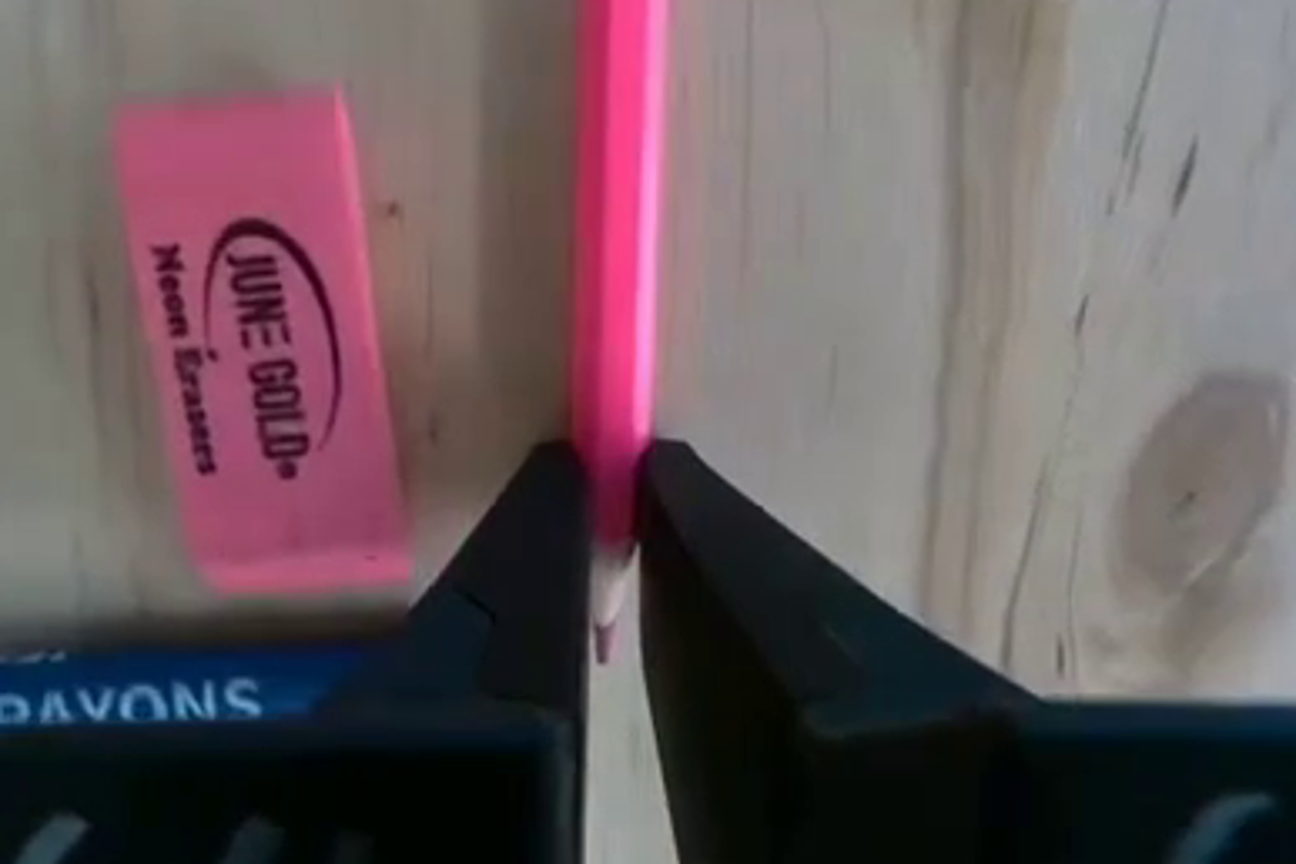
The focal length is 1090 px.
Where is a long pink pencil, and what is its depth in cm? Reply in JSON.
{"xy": [624, 370], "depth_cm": 10.3}
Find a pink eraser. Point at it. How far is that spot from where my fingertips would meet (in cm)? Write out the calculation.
Where the fingertips would meet: at (619, 491), depth: about 10.9 cm
Pink eraser: at (239, 182), depth: about 9.9 cm
Ahead = object depth - fingertip depth = 9.9 - 10.9 = -1.0 cm
Right of the fingertips: about -3.6 cm
Down from the fingertips: about -3.0 cm
Total distance = sqrt(ahead^2 + right^2 + down^2) = sqrt((-1.0)^2 + (-3.6)^2 + (-3.0)^2) = 4.8 cm
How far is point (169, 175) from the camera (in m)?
0.10
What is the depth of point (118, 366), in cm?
10.4
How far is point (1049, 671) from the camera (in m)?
0.12
